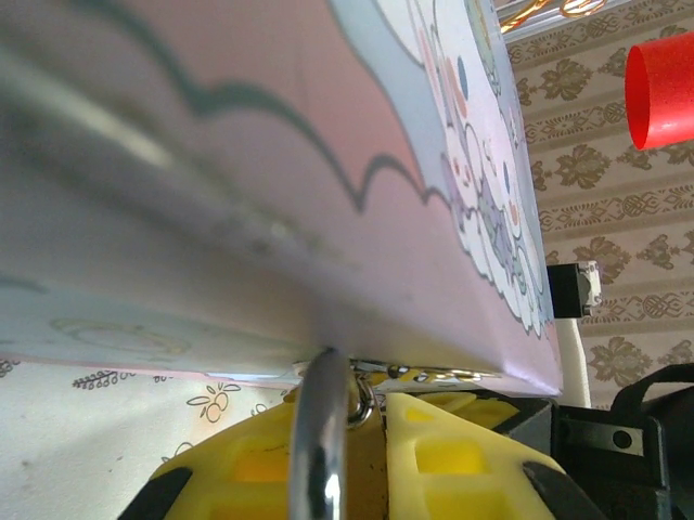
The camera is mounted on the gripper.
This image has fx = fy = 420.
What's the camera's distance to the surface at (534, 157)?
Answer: 64.8 centimetres
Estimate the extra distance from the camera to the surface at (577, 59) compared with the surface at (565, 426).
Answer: 47.4 centimetres
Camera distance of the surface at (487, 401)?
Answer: 15.1 centimetres
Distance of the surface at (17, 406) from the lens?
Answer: 7.2 centimetres
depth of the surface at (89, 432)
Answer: 8.2 centimetres
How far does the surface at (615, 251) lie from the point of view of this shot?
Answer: 58.4 centimetres
